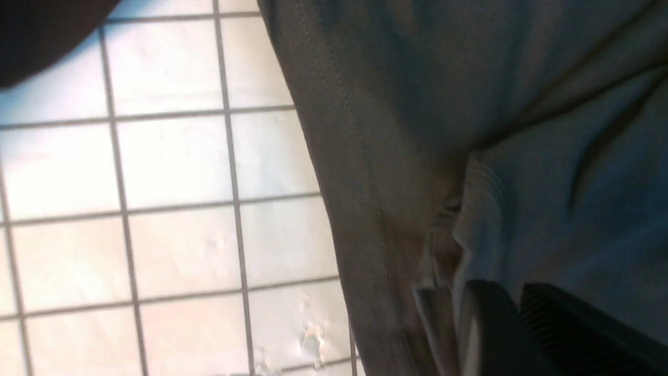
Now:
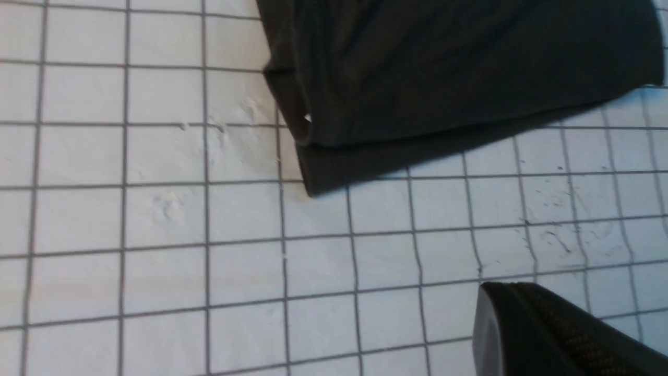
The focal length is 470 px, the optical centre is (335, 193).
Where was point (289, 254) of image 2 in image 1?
out of view
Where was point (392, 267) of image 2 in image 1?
out of view
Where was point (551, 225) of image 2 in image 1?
out of view
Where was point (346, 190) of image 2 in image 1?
out of view
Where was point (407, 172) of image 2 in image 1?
out of view
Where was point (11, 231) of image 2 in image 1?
out of view
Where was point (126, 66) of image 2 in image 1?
[136, 302]
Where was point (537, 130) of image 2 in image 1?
out of view
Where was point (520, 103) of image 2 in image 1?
out of view
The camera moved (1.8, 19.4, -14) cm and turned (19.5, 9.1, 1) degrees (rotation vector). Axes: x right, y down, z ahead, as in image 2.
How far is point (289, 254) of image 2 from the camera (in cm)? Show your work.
In image 1: out of view, so can't triangulate
Depth ≈ 30.8 cm
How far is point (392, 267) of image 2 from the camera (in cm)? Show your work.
In image 1: out of view, so can't triangulate
Depth ≈ 32.6 cm
